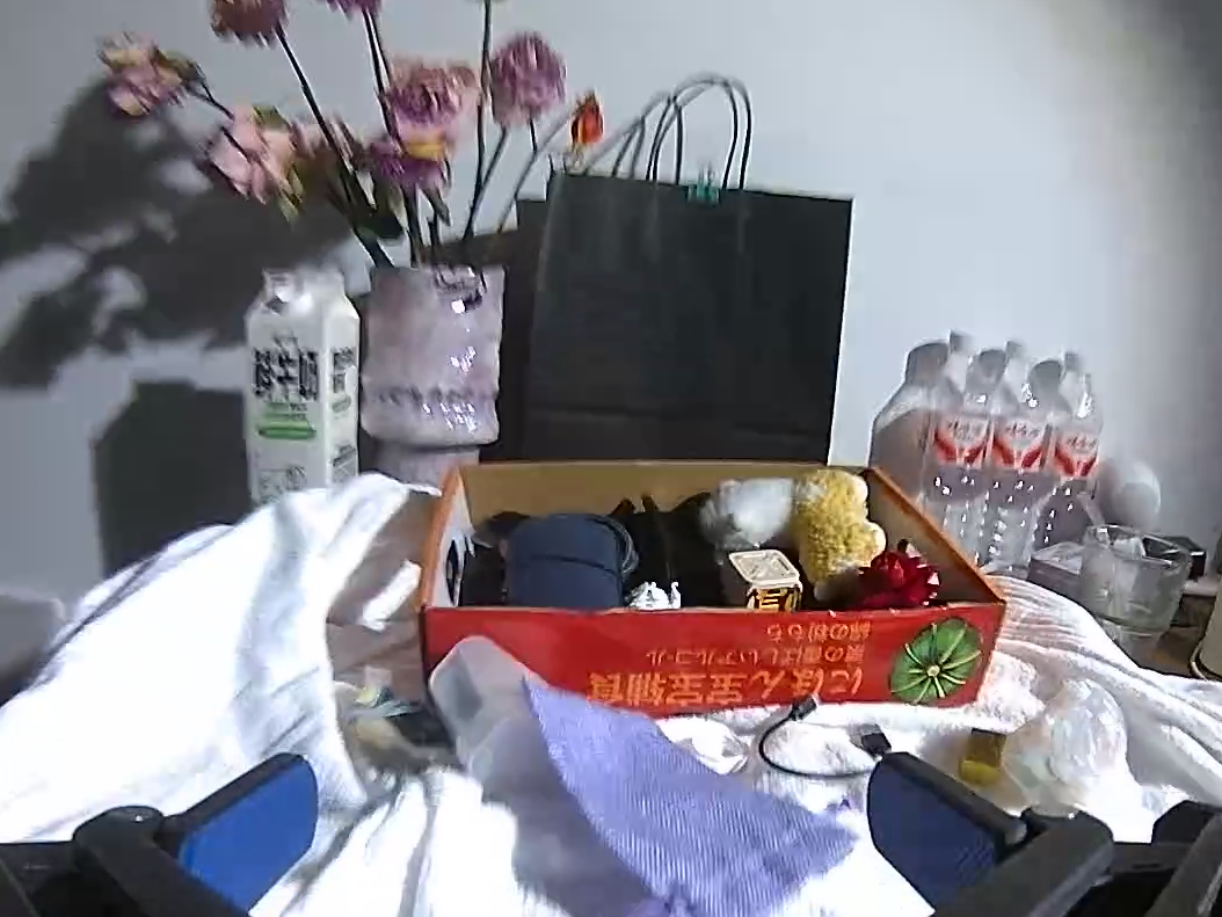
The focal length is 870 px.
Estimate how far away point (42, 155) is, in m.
0.749
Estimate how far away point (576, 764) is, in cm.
34.1
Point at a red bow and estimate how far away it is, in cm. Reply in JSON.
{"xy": [895, 576], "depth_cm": 50.7}
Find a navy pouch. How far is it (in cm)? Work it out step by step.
Position in the image: (562, 561)
Opposite edges: (504, 562), (633, 562)
Size in pixels = 633 - 504 = 129 px
Real size ~ 8.3 cm
Depth = focal length * real size / size in pixels = 870 * 8.3 / 129 = 56.0 cm
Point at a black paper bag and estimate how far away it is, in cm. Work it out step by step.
Position in the image: (685, 328)
Opposite edges: (507, 312), (839, 335)
Size in pixels = sqrt((839 - 507)**2 + (335 - 312)**2) = 333 px
Real size ~ 28.1 cm
Depth = focal length * real size / size in pixels = 870 * 28.1 / 333 = 73.4 cm
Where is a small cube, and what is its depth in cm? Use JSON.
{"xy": [764, 576], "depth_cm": 54.6}
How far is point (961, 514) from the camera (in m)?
0.805
